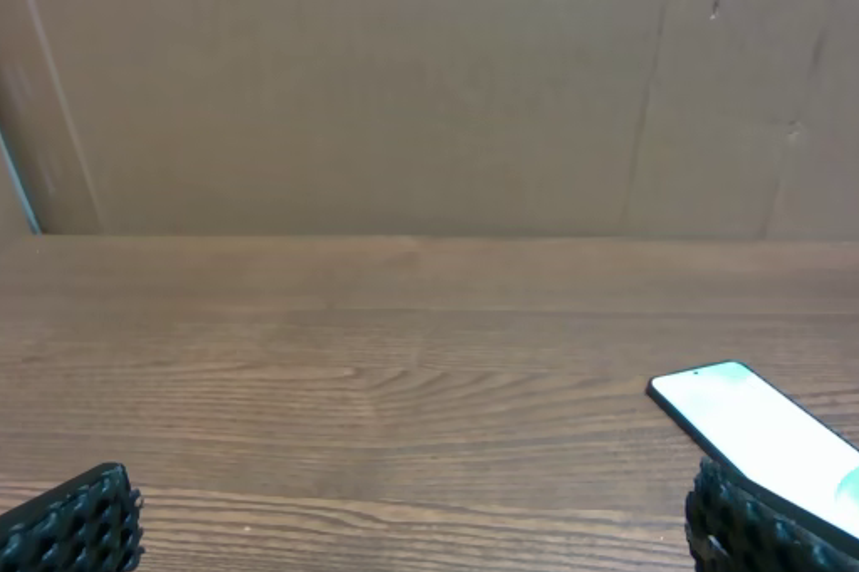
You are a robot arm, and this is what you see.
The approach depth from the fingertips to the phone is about 8 inches.
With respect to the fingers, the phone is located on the right.
